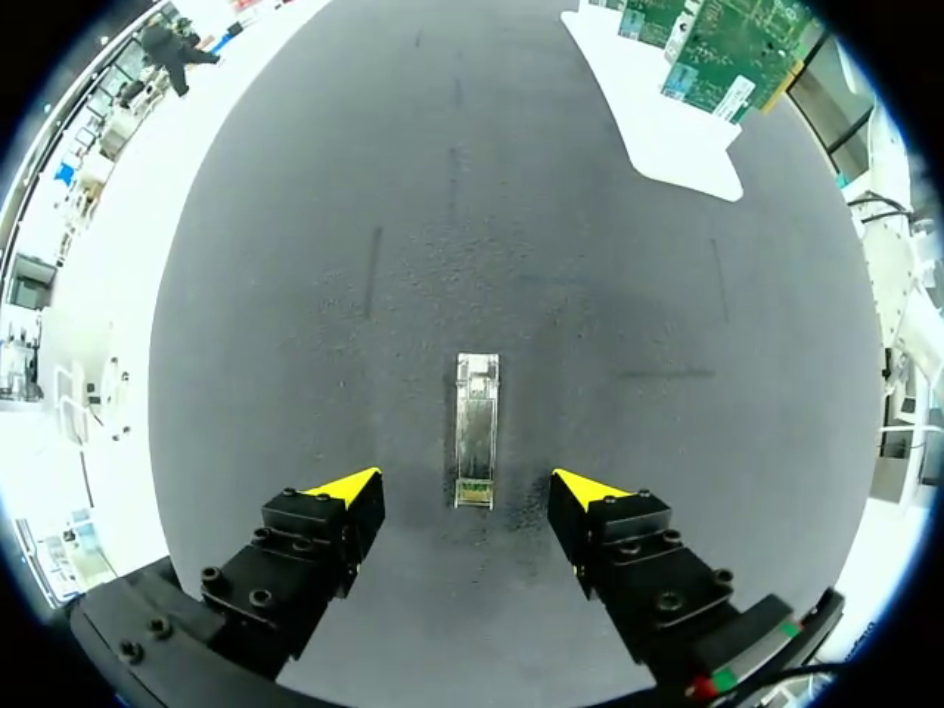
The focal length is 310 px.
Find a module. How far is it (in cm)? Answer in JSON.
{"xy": [474, 428], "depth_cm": 11.0}
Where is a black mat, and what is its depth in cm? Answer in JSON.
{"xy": [559, 266], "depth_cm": 11.8}
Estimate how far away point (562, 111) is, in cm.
12.7
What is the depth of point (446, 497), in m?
0.11
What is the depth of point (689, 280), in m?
0.11
